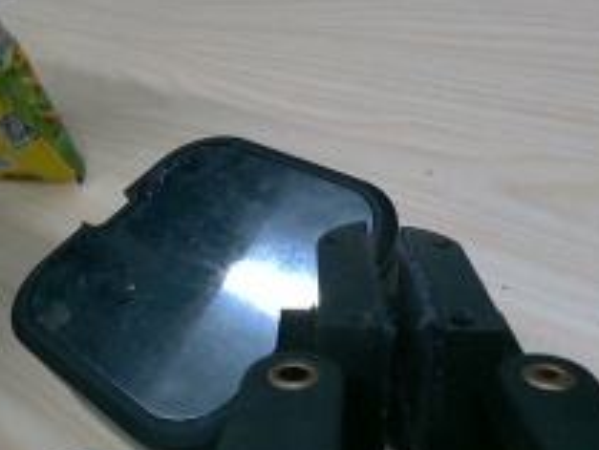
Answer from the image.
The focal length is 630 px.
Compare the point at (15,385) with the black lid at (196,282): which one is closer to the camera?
The black lid at (196,282).
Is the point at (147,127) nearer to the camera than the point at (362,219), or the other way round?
The point at (362,219).
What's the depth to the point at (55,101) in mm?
396 millimeters.
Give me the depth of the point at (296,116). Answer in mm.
323 millimeters.
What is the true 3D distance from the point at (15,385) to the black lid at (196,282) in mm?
162 millimeters.
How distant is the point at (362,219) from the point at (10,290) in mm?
216 millimeters.
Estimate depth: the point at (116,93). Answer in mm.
385 millimeters.
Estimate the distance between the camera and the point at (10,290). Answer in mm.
282 millimeters.
